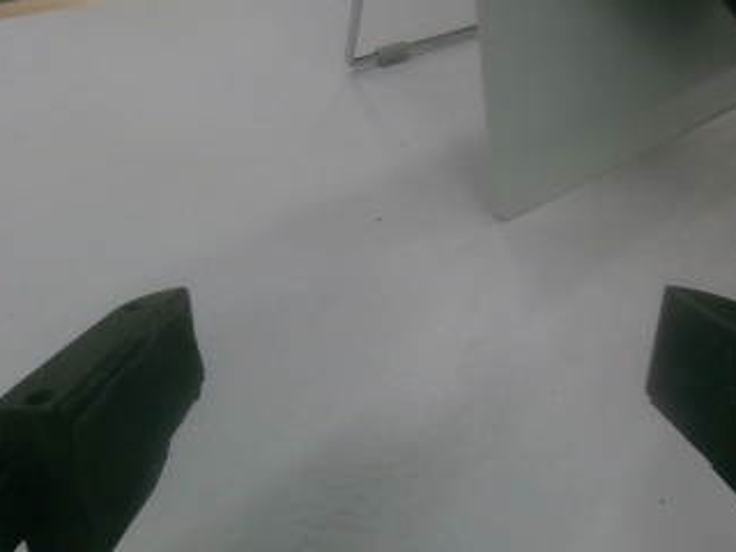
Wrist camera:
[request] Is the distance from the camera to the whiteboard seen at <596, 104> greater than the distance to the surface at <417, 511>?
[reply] Yes.
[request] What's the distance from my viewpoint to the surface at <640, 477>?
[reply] About 0.13 m.
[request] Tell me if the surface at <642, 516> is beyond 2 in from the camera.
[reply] Yes.
